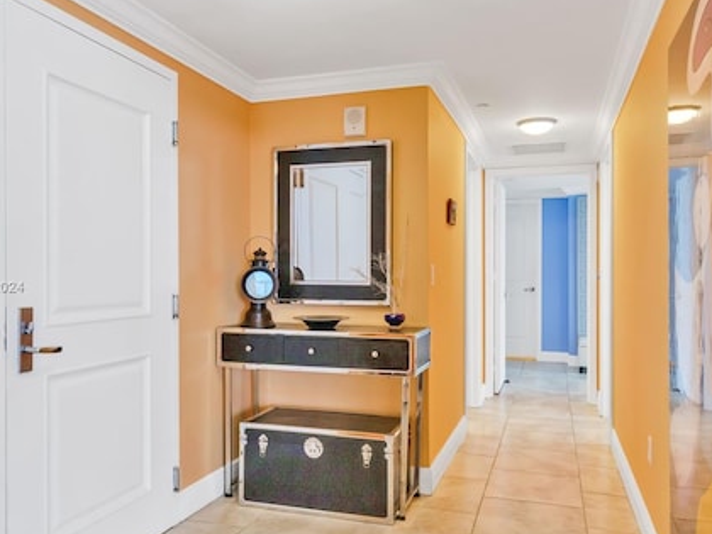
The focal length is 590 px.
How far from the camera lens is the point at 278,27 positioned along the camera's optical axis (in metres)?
2.76

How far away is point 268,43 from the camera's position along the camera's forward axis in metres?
2.94

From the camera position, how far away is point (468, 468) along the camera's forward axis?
11.9 ft

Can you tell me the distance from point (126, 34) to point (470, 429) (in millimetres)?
3526

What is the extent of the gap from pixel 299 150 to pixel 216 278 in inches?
35.6

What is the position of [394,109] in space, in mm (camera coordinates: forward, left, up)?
(3336, -212, 876)

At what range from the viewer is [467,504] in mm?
3057

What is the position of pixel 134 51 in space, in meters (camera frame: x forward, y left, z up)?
(2.58, 0.96, 0.93)

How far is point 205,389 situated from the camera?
309 cm

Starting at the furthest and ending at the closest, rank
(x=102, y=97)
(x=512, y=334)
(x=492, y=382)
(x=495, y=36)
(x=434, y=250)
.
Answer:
(x=512, y=334) > (x=492, y=382) > (x=434, y=250) > (x=495, y=36) > (x=102, y=97)

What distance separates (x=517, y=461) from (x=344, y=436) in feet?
4.74

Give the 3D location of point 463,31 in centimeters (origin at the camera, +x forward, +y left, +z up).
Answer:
(280, -50, 109)

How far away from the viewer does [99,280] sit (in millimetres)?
2347

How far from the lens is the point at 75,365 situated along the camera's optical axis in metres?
2.21

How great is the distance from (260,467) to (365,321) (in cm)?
99

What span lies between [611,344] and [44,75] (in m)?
3.78

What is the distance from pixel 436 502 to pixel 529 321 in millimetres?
5647

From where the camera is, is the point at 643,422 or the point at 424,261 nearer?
the point at 643,422

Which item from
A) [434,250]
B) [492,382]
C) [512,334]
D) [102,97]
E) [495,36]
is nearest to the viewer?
[102,97]

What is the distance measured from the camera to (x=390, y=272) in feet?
10.9

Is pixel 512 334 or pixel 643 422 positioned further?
pixel 512 334

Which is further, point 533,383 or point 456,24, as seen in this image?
point 533,383

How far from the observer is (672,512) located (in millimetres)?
1986
